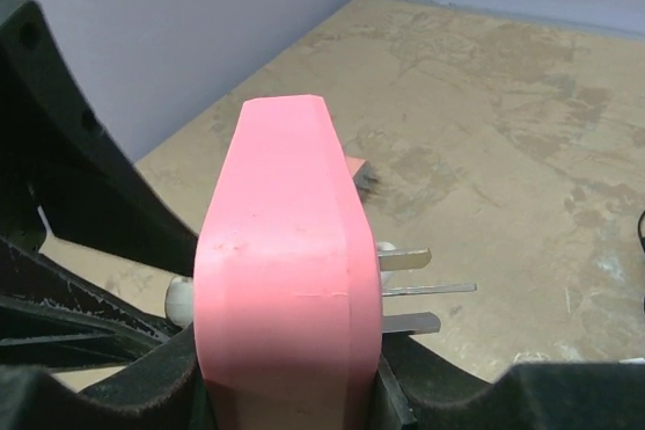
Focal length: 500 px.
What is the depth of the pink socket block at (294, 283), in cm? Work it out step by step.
Real size ≈ 3.0 cm
Edges: (194, 285), (378, 283)
Size in the image = sqrt((378 - 194)^2 + (285 - 283)^2) = 184 px
Distance = focal length * real size / size in the image = 500 * 3.0 / 184 = 8.2 cm
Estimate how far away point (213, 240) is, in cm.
8.4
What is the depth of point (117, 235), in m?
0.190
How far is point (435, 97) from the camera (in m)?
0.536
